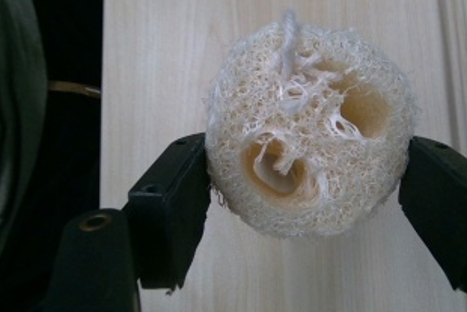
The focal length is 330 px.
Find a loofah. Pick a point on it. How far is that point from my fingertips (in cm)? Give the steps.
Where the fingertips would meet: pixel (299, 156), depth ≈ 11.2 cm
Loofah: pixel (311, 131), depth ≈ 8.5 cm
Forward = object depth - fingertip depth = 8.5 - 11.2 = -2.7 cm
Right of the fingertips ≈ 0.1 cm
Down from the fingertips ≈ -0.8 cm
Straight-line distance = √(forward² + right² + down²) = √((-2.7)² + 0.1² + (-0.8)²) = 2.8 cm
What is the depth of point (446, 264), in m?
0.077
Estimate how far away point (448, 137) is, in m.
0.188
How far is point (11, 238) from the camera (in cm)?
27.0
